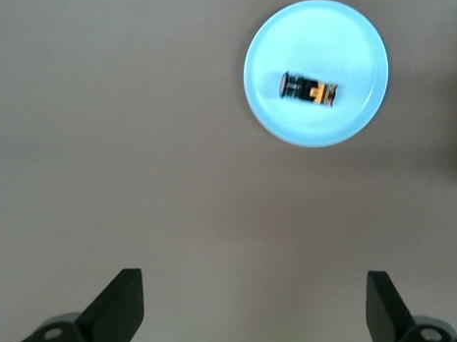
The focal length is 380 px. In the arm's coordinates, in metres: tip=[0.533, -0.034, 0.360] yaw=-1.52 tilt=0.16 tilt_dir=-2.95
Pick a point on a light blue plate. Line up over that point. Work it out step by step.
Light blue plate: at (317, 39)
Where the gripper would land: (264, 128)
Gap right in the picture ~ 0.071 m
Gap up in the picture ~ 0.116 m
Picture right, in the arm's axes = (cos(yaw), sin(yaw)) = (cos(-1.52), sin(-1.52)) = (0.051, -0.999)
Picture up, in the arm's axes = (-sin(yaw), cos(yaw)) = (0.999, 0.051)
Move = gap right * picture right + gap up * picture up = 0.071 * (0.051, -0.999) + 0.116 * (0.999, 0.051) = (0.120, -0.065) m
New position = tip + move = (0.533, -0.034) + (0.120, -0.065) = (0.653, -0.099) m
Length of the move = sqrt(0.120**2 + (-0.065)**2) = 0.136 m
Lined up before moving (within 0.02 m)? 0.136 >= 0.02, so no
